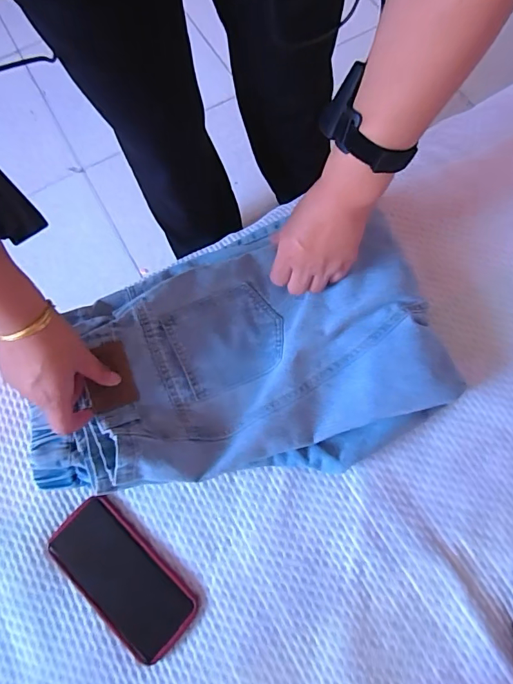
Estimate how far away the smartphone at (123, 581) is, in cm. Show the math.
Edge pixels: (70, 516), (178, 642)
Real size parallel to the image plane ≈ 17.9 cm
Size in pixels = √((178 − 70)² + (642 − 516)²) = 166 px
Focal length ≈ 450 px
Distance = focal length × real size / size in pixels = 450 × 17.9 / 166 = 48.5 cm
